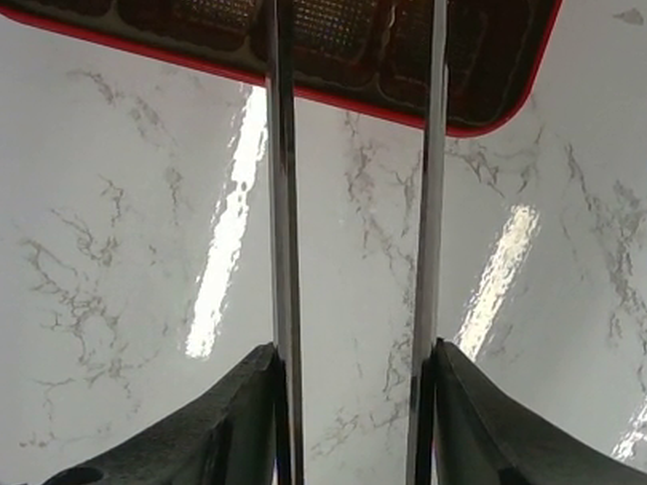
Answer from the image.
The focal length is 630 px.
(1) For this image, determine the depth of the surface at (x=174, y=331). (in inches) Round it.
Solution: Its depth is about 12 in.
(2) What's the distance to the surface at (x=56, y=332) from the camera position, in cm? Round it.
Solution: 30 cm from the camera.
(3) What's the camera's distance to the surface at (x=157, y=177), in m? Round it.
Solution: About 0.27 m from the camera.
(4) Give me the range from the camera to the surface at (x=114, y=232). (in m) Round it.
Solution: I'd say 0.28 m.
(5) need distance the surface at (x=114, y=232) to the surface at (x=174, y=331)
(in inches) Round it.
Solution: Close to 2 in.
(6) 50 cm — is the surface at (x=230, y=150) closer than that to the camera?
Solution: Yes
